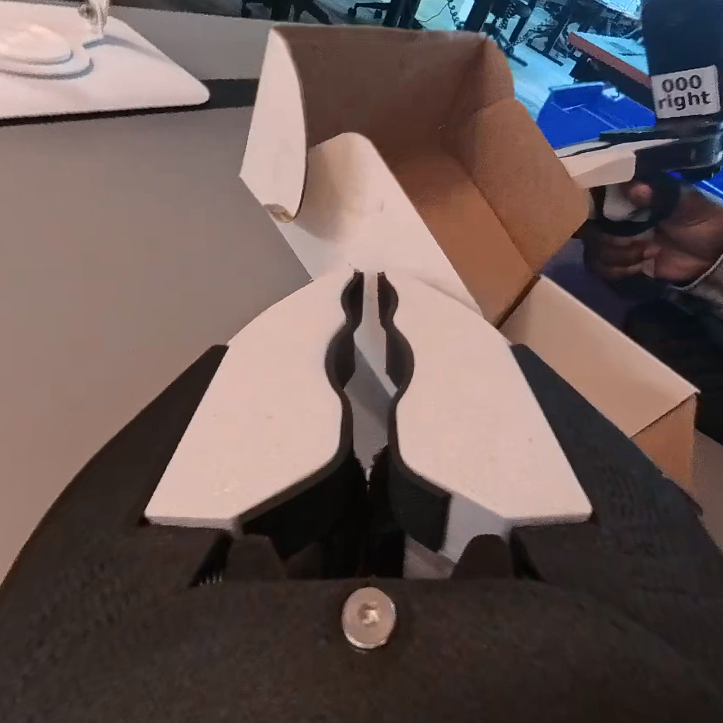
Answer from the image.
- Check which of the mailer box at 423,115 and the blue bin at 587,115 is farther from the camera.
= blue bin
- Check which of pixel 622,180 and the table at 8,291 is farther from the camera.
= pixel 622,180
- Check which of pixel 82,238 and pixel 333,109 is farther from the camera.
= pixel 82,238
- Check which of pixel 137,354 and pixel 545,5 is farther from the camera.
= pixel 545,5
